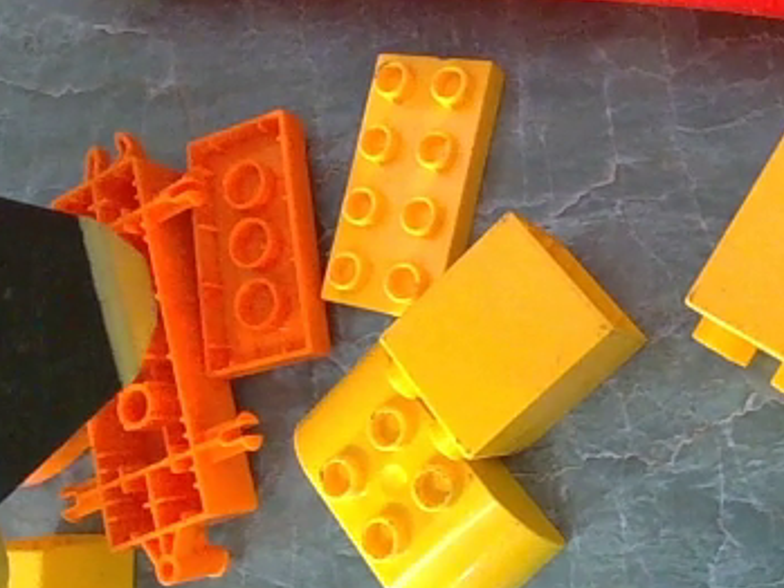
**Compared to the smooth-faced yellow block at pixel (x=506, y=333), is the curved yellow brick at pixel (x=427, y=521) down or up on screen?**
down

**Looking at this shot, is the smooth-faced yellow block at pixel (x=506, y=333) on the left side of the fingertips? (yes/no)**
no

